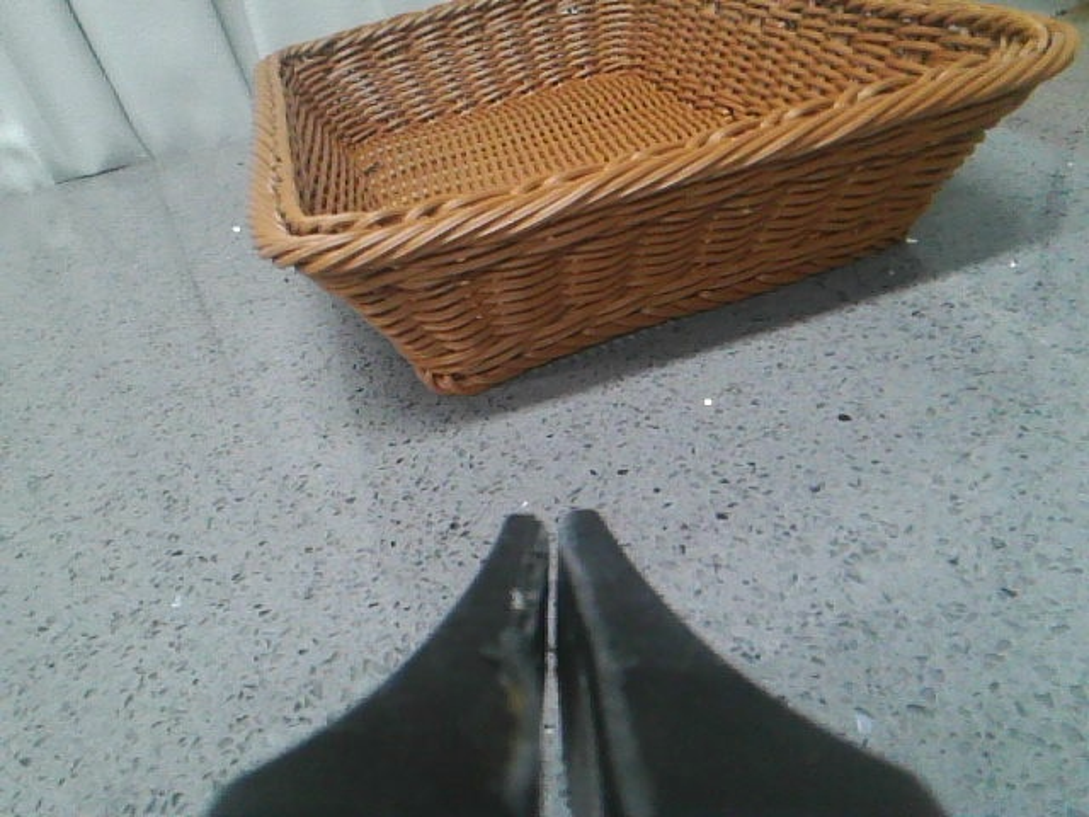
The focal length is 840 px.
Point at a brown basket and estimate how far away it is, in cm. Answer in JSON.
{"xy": [444, 211], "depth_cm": 19.7}
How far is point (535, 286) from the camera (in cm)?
22.4
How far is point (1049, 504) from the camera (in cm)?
18.0
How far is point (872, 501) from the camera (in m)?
0.19
